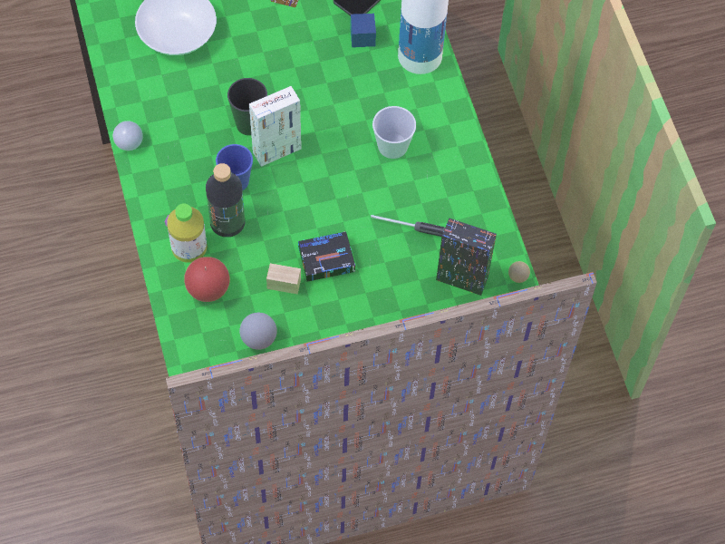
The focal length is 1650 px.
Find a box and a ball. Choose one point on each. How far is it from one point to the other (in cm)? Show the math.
Box: at (275, 126), depth ~ 306.8 cm
Ball: at (128, 135), depth ~ 313.1 cm
Gap across the image ~ 28.3 cm
Depth gap = 313.1 - 306.8 = 6.3 cm
Total distance = sqrt(gap across the image**2 + depth gap**2) = sqrt(28.3**2 + 6.3**2) = 29.0 cm
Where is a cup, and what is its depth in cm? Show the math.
Position in the image: (241, 100)
Opposite edges: (235, 123), (253, 79)
Apparent size = sqrt((253 - 235)**2 + (123 - 79)**2) = 48 px
True size ~ 8.9 cm
Distance from the camera = focal length * true size / apparent size = 1650 * 8.9 / 48 = 305.9 cm
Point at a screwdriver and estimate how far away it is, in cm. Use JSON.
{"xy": [418, 226], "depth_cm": 309.5}
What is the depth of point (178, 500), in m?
3.601
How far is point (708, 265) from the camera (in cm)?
388.8
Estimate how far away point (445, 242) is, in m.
2.925
